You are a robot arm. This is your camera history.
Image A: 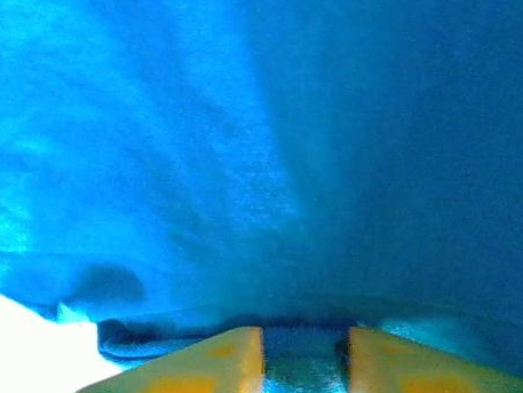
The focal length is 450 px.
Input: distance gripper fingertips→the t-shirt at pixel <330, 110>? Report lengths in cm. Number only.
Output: 4.9
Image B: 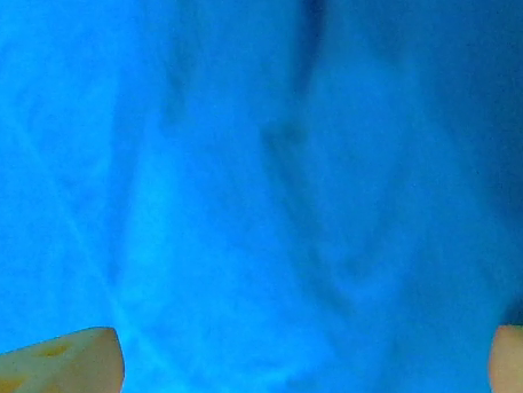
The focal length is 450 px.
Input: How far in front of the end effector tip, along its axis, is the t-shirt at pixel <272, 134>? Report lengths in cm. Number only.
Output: 6.9
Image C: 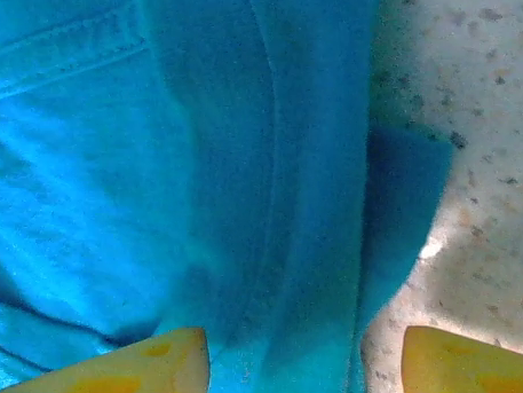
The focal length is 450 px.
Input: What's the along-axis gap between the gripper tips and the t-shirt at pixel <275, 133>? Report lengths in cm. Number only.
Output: 1.0
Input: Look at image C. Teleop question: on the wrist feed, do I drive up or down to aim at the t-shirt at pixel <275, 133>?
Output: up
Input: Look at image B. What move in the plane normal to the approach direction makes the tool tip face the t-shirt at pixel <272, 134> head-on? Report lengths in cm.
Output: left: 1.0 and up: 2.2
